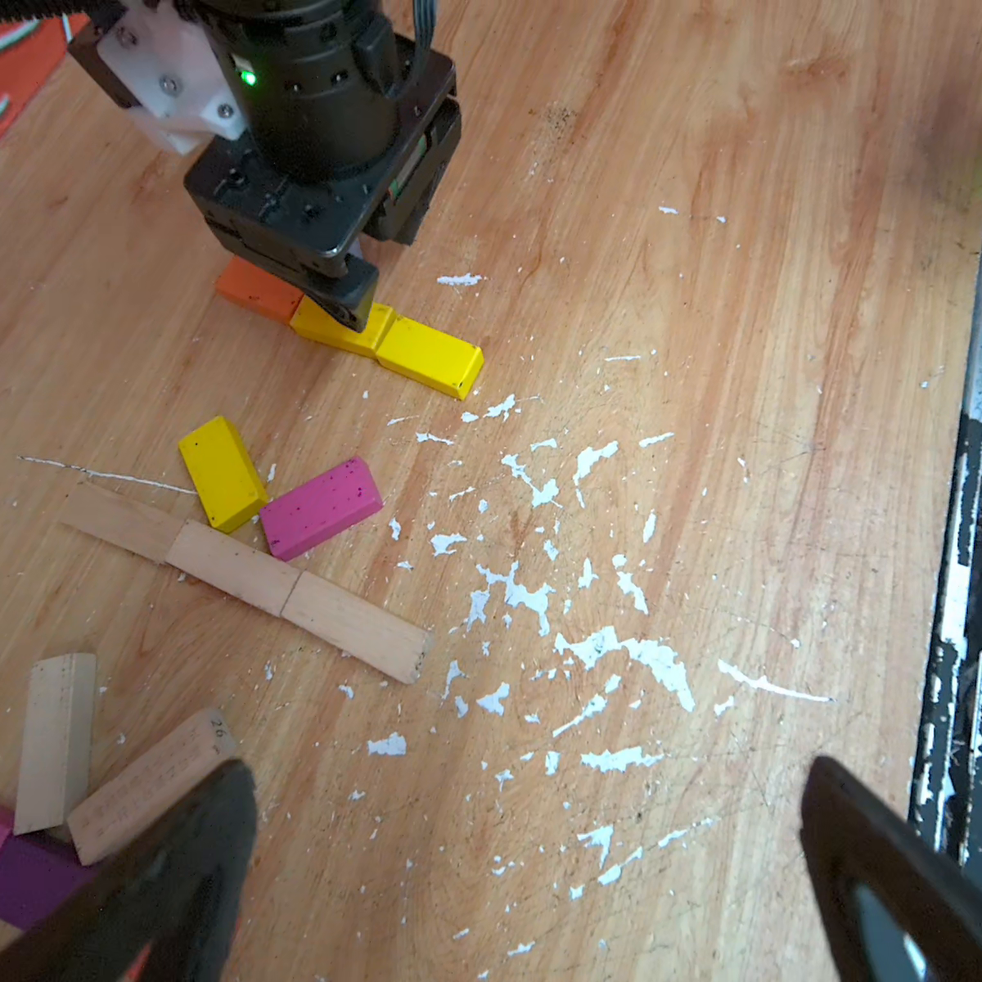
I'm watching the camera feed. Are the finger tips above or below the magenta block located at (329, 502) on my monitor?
The finger tips appear below the magenta block located at (329, 502) in the image.
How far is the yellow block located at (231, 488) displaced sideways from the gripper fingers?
I need to move sideways to line up with the yellow block located at (231, 488), and the move is 16.5cm to the left.
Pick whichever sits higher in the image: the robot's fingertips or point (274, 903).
In the image, the robot's fingertips appear higher than point (274, 903).
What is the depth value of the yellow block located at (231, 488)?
The distance from the camera to the yellow block located at (231, 488) is 30.8cm.
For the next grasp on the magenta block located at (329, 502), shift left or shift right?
To center on the magenta block located at (329, 502), the arm must translate left.
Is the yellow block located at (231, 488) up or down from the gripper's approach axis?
For pointing at the yellow block located at (231, 488), the required vertical shift in the end effector's frame is down.
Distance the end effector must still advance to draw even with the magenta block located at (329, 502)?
In the gripper's forward direction, the gap from the tips to the magenta block located at (329, 502) measures 19.6cm.
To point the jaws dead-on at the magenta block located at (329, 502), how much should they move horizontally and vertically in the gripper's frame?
To line the gripper up with the magenta block located at (329, 502) in its own frame, it should move 10.7cm to the left and 5.9cm down.
